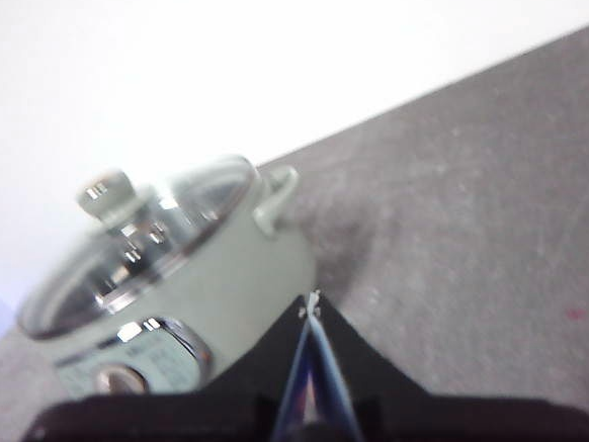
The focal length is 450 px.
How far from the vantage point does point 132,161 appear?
3.308ft

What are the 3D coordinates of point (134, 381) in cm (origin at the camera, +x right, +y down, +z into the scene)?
(-11.3, 11.3, 32.8)

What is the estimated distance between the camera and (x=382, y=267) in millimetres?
433

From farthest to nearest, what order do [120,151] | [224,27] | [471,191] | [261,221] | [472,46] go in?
[120,151] > [224,27] > [472,46] > [471,191] > [261,221]

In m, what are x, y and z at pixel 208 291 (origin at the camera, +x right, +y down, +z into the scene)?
(-0.062, 0.051, 0.334)

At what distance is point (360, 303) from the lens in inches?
15.95

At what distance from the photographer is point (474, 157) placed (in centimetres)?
51.2

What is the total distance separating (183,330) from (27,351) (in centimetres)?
55.1

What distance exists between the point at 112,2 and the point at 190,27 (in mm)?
143

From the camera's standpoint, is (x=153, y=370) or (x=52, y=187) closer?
(x=153, y=370)

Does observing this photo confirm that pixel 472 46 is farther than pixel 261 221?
Yes

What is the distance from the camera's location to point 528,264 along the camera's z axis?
0.340 m

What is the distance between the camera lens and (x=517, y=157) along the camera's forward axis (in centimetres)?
46.6

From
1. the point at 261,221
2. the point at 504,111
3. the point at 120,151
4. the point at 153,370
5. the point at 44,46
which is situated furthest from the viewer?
the point at 120,151

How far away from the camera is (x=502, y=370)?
282 mm

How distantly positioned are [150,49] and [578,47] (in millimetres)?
697

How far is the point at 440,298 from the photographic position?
35.9 centimetres

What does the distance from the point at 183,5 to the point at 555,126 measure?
0.621 meters

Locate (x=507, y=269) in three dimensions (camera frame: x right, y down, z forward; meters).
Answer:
(0.164, 0.037, 0.347)

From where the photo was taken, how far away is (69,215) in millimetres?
1132

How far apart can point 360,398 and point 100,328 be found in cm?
28.8

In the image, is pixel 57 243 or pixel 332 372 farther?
pixel 57 243

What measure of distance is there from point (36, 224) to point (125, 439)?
1281 mm
